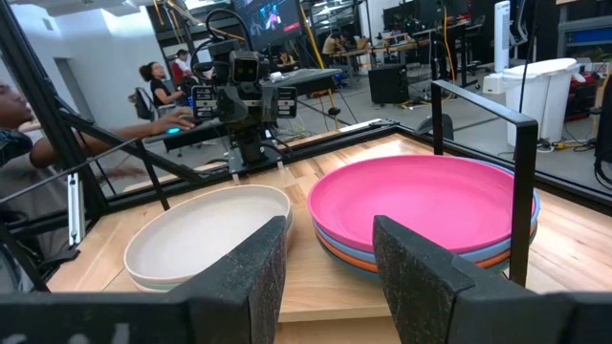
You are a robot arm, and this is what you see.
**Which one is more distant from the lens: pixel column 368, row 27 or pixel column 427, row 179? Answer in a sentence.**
Between pixel column 368, row 27 and pixel column 427, row 179, the object deeper in the scene is pixel column 368, row 27.

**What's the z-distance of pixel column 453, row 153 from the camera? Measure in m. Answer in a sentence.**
The camera is separated from pixel column 453, row 153 by 0.601 metres.

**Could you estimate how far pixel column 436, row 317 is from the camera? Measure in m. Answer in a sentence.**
Pixel column 436, row 317 sits 0.066 metres from the camera.

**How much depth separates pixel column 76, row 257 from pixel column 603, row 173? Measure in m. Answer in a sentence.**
The front-to-back separation from pixel column 76, row 257 back to pixel column 603, row 173 is 1.382 metres.

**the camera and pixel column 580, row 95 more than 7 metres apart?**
no

